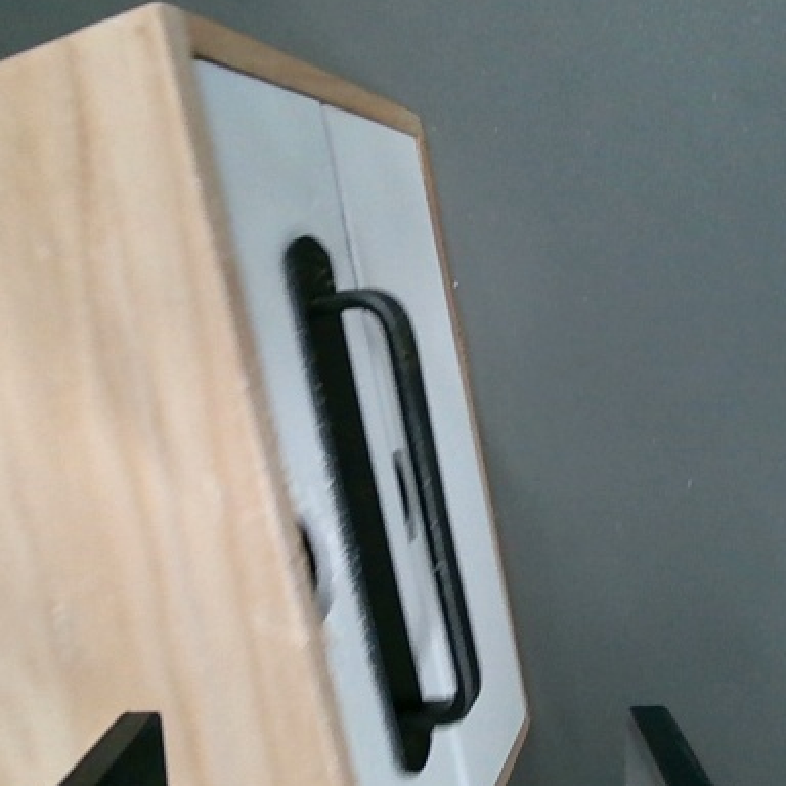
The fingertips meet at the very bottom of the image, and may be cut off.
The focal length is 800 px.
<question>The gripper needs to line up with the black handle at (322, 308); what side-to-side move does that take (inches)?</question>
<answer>1.3 in to the left</answer>
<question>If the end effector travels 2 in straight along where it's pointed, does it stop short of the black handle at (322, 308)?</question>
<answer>yes</answer>
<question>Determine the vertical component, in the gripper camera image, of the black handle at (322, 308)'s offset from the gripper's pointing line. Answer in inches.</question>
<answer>4.1 in up</answer>
